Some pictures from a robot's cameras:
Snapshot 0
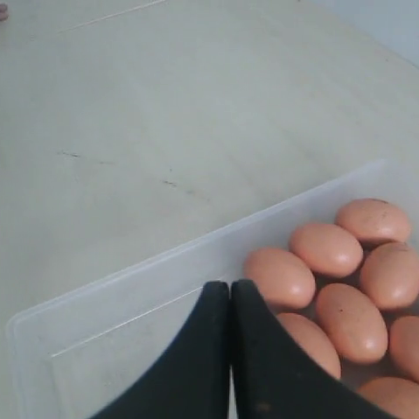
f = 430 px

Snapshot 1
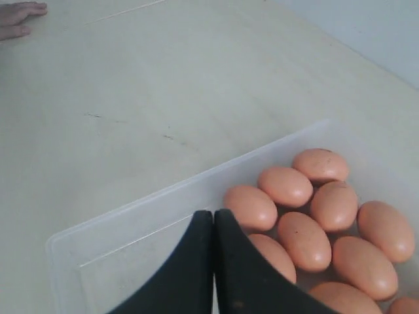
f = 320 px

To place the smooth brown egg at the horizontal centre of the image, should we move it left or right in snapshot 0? Left
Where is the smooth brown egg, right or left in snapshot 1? Right
